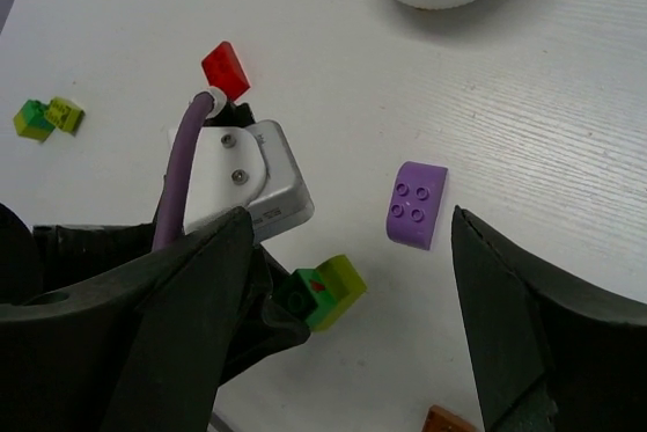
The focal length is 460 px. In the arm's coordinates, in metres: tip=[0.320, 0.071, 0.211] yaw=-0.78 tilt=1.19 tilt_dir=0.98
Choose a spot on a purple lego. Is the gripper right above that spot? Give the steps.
Purple lego: at (420, 183)
Spot straight below the gripper: (483, 255)
Offset right in the picture ~ -0.039 m
Offset up in the picture ~ 0.052 m
Picture right, in the arm's axes = (cos(yaw), sin(yaw)) = (cos(-0.78), sin(-0.78)) = (0.711, -0.703)
Picture up, in the arm's axes = (-sin(yaw), cos(yaw)) = (0.703, 0.711)
Move = offset right * picture right + offset up * picture up = -0.039 * (0.711, -0.703) + 0.052 * (0.703, 0.711) = (0.009, 0.064) m
New position = tip + move = (0.320, 0.071) + (0.009, 0.064) = (0.329, 0.135) m
Length of the move = sqrt(0.009**2 + 0.064**2) = 0.065 m
Lined up (within 0.02 m)? 0.065 >= 0.02, so no
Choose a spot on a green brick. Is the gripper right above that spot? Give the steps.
Green brick: at (304, 294)
Spot straight below the gripper: (483, 255)
Offset right in the picture ~ -0.110 m
Offset up in the picture ~ -0.027 m
Picture right, in the arm's axes = (cos(yaw), sin(yaw)) = (cos(-0.78), sin(-0.78)) = (0.711, -0.703)
Picture up, in the arm's axes = (-sin(yaw), cos(yaw)) = (0.703, 0.711)
Move = offset right * picture right + offset up * picture up = -0.110 * (0.711, -0.703) + (-0.027) * (0.703, 0.711) = (-0.097, 0.058) m
New position = tip + move = (0.320, 0.071) + (-0.097, 0.058) = (0.223, 0.129) m
Length of the move = sqrt((-0.097)**2 + 0.058**2) = 0.113 m
Lined up (within 0.02 m)? 0.113 >= 0.02, so no
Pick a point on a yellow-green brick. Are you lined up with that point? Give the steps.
Yellow-green brick: at (338, 273)
Spot straight below the gripper: (483, 255)
Offset right in the picture ~ -0.094 m
Offset up in the picture ~ -0.013 m
Picture right, in the arm's axes = (cos(yaw), sin(yaw)) = (cos(-0.78), sin(-0.78)) = (0.711, -0.703)
Picture up, in the arm's axes = (-sin(yaw), cos(yaw)) = (0.703, 0.711)
Move = offset right * picture right + offset up * picture up = -0.094 * (0.711, -0.703) + (-0.013) * (0.703, 0.711) = (-0.076, 0.057) m
New position = tip + move = (0.320, 0.071) + (-0.076, 0.057) = (0.244, 0.128) m
Length of the move = sqrt((-0.076)**2 + 0.057**2) = 0.095 m
Lined up (within 0.02 m)? 0.095 >= 0.02, so no
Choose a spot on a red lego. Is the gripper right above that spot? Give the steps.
Red lego: at (222, 68)
Spot straight below the gripper: (483, 255)
Offset right in the picture ~ -0.240 m
Offset up in the picture ~ 0.186 m
Picture right, in the arm's axes = (cos(yaw), sin(yaw)) = (cos(-0.78), sin(-0.78)) = (0.711, -0.703)
Picture up, in the arm's axes = (-sin(yaw), cos(yaw)) = (0.703, 0.711)
Move = offset right * picture right + offset up * picture up = -0.240 * (0.711, -0.703) + 0.186 * (0.703, 0.711) = (-0.040, 0.301) m
New position = tip + move = (0.320, 0.071) + (-0.040, 0.301) = (0.280, 0.372) m
Length of the move = sqrt((-0.040)**2 + 0.301**2) = 0.304 m
Lined up (within 0.02 m)? 0.304 >= 0.02, so no
